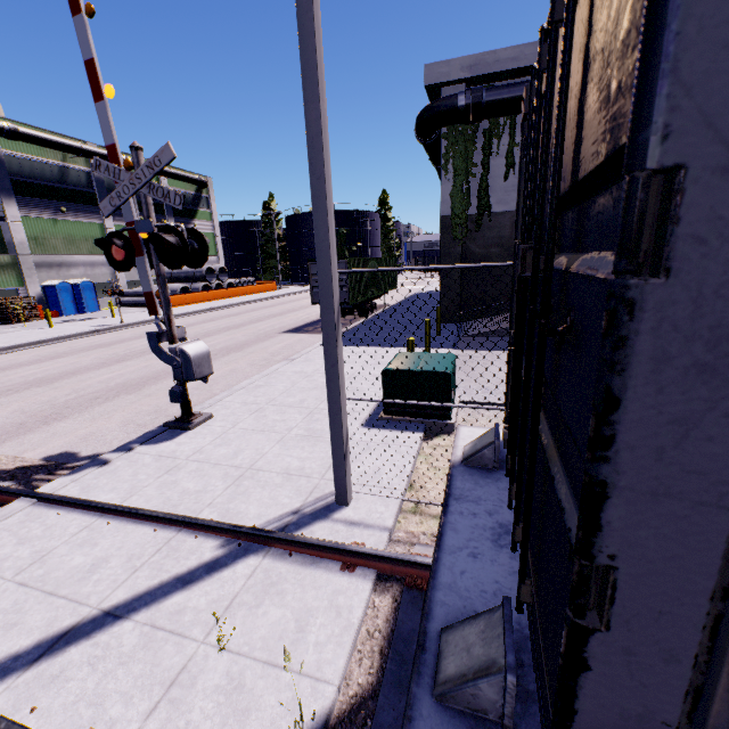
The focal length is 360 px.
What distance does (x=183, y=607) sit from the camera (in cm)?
345

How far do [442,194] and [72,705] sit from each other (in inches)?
704

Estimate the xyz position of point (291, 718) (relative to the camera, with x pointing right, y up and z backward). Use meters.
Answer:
(-0.52, -2.49, -2.57)

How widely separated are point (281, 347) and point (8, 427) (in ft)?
28.6

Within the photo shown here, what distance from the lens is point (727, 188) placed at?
51cm

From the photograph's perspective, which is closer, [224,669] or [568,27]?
[568,27]

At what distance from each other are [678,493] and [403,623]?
337 cm

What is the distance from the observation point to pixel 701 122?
500 mm

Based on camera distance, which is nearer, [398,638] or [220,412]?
[398,638]

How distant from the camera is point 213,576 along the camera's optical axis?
378 cm

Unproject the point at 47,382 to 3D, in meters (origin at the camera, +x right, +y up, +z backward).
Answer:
(-10.55, -0.59, -12.12)

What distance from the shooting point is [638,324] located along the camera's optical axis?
0.59 m

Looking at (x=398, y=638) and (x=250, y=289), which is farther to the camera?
(x=250, y=289)

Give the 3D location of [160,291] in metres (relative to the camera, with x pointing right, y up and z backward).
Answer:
(-3.84, 1.38, -6.85)

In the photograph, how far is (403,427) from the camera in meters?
6.94

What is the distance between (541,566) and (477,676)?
0.45m

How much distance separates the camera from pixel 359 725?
2588 mm

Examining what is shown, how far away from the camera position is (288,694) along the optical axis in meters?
2.71

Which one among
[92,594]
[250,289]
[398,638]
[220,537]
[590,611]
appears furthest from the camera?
[250,289]

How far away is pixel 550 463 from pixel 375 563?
3028 millimetres

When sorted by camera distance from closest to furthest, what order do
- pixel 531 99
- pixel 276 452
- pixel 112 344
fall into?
pixel 531 99
pixel 276 452
pixel 112 344

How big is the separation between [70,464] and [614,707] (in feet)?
27.9

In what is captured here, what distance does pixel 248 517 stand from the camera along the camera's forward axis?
4.65 m
